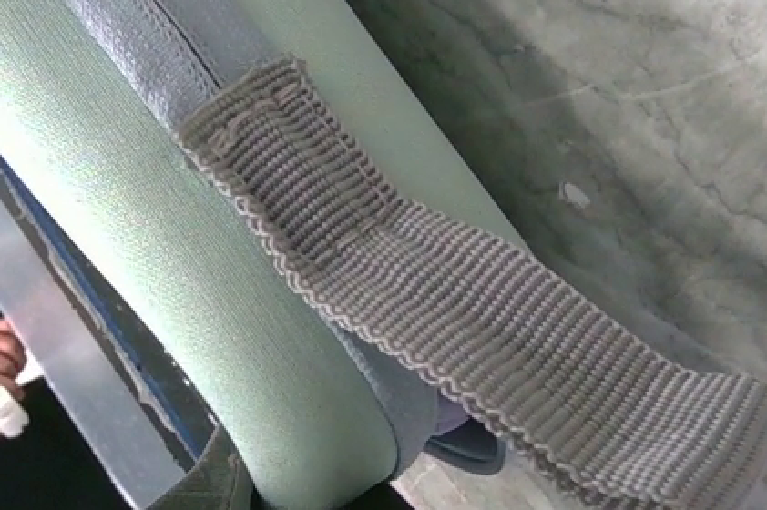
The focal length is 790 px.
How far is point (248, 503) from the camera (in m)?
0.099
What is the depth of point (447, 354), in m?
0.090
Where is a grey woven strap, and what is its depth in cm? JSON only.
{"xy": [640, 430], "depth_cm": 8.6}
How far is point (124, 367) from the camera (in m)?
0.435
